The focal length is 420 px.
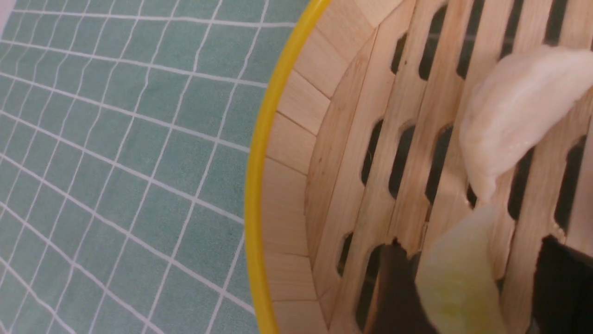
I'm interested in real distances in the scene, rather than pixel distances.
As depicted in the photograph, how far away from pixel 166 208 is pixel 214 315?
0.074 metres

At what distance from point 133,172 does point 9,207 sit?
159mm

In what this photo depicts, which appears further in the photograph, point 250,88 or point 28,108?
point 28,108

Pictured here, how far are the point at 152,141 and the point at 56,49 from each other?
18.1 centimetres

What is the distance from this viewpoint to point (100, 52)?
1.098 feet

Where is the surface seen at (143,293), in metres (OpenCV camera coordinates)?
(-0.091, 0.072, 0.249)

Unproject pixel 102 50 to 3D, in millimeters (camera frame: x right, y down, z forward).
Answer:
(-154, -96, 333)

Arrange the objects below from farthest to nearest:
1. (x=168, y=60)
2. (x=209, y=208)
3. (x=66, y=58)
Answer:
(x=66, y=58) → (x=168, y=60) → (x=209, y=208)

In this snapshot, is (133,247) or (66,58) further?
(66,58)

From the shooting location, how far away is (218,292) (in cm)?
21.8

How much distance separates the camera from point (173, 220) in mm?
249

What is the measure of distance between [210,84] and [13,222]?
227 millimetres

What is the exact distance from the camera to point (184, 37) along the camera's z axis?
0.276 meters

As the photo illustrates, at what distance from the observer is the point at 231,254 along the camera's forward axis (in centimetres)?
21.9

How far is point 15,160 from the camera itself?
372 mm

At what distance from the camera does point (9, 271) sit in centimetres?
33.8

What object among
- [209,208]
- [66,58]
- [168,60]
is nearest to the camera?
[209,208]

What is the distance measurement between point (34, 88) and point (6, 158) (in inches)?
2.69

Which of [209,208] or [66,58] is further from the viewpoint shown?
[66,58]

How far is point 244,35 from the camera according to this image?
24.7 centimetres

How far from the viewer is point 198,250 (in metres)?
0.232

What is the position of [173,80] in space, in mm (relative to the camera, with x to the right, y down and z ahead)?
(-81, -60, 274)

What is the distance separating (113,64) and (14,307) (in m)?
0.202
